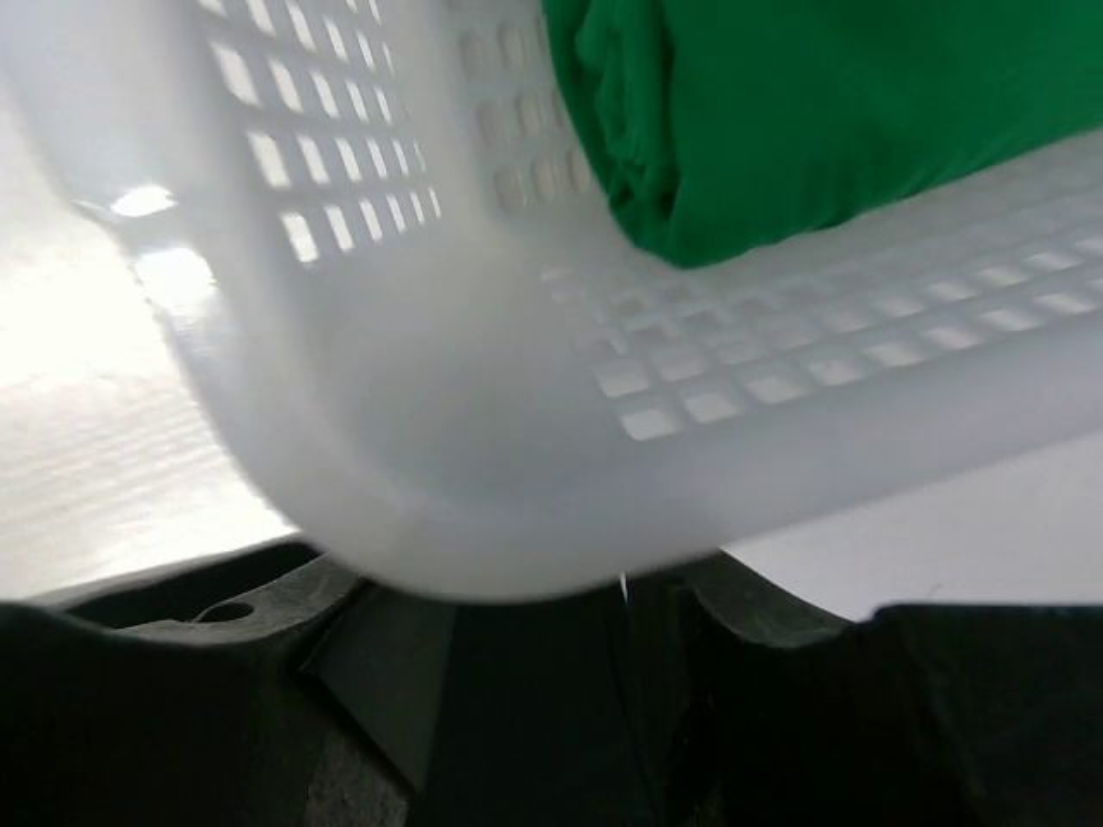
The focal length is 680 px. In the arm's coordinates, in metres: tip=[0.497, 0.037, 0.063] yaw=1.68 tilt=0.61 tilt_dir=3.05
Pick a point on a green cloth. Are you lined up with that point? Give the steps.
Green cloth: at (776, 121)
Going straight down, the gripper lands at: (527, 432)
Gap right in the image ~ 0.048 m
Gap up in the image ~ 0.076 m
Image right, in the arm's axes = (cos(yaw), sin(yaw)) = (cos(1.68), sin(1.68)) = (-0.109, 0.994)
Image up, in the arm's axes = (-sin(yaw), cos(yaw)) = (-0.994, -0.109)
Move = gap right * image right + gap up * image up = 0.048 * (-0.109, 0.994) + 0.076 * (-0.994, -0.109) = (-0.081, 0.039) m
Target = tip + move = (0.497, 0.037) + (-0.081, 0.039) = (0.416, 0.076) m
Distance to move = sqrt((-0.081)**2 + 0.039**2) = 0.090 m
Lined up (within 0.02 m)? 0.090 >= 0.02, so no
